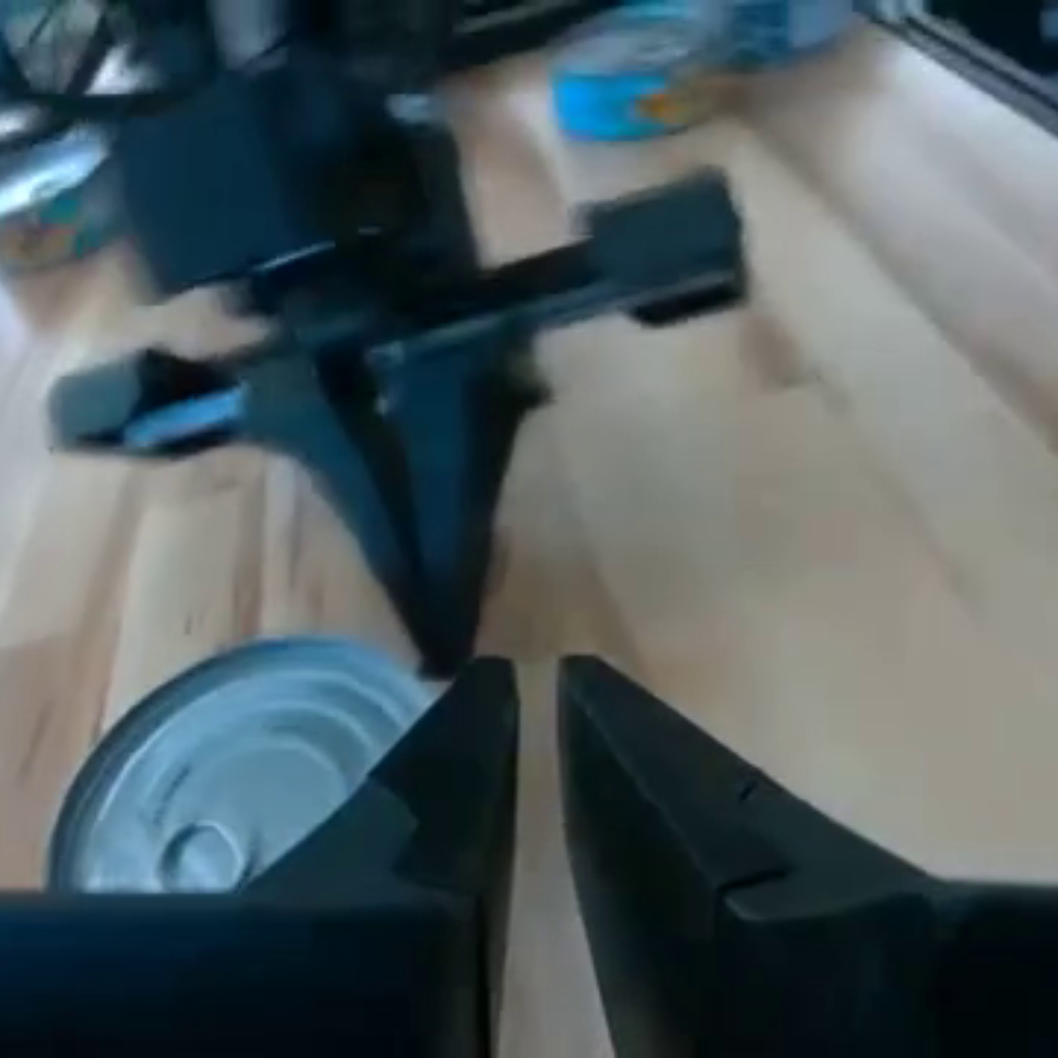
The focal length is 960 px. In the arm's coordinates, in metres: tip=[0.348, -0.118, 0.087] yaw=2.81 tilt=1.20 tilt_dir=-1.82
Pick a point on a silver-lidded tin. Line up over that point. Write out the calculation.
Silver-lidded tin: pixel (248, 747)
Going straight down, the gripper lands at: (636, 1035)
Offset right in the picture: about -0.075 m
Offset up in the picture: about 0.058 m
Picture right, in the arm's axes = (cos(yaw), sin(yaw)) = (cos(2.81), sin(2.81)) = (-0.946, 0.326)
Picture up, in the arm's axes = (-sin(yaw), cos(yaw)) = (-0.326, -0.946)
Move = offset right * picture right + offset up * picture up = -0.075 * (-0.946, 0.326) + 0.058 * (-0.326, -0.946) = (0.052, -0.079) m
New position = tip + move = (0.348, -0.118) + (0.052, -0.079) = (0.400, -0.197) m
Distance to move = sqrt(0.052^2 + (-0.079)^2) = 0.095 m
Lined up before the move (within 0.02 m)? 0.095 >= 0.02, so no
